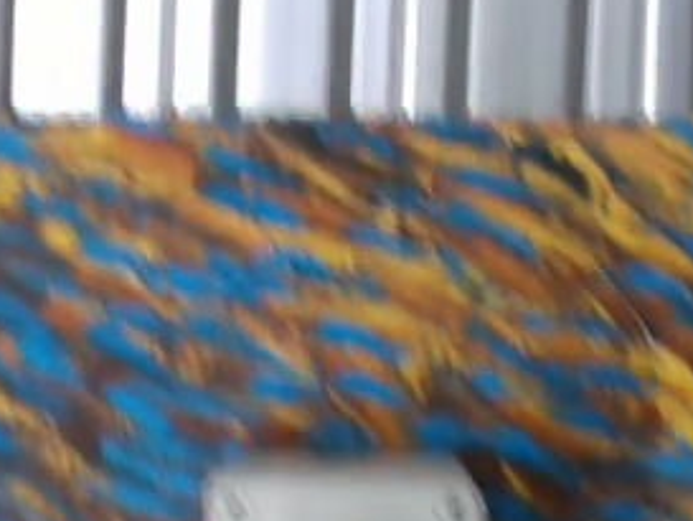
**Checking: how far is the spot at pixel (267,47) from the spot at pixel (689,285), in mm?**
162 mm

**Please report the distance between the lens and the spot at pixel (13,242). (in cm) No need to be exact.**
39 cm

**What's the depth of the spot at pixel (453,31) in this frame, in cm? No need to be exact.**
40 cm

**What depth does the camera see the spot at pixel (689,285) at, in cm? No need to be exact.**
39 cm

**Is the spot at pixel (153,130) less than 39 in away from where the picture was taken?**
yes

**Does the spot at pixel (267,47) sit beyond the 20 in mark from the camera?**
no

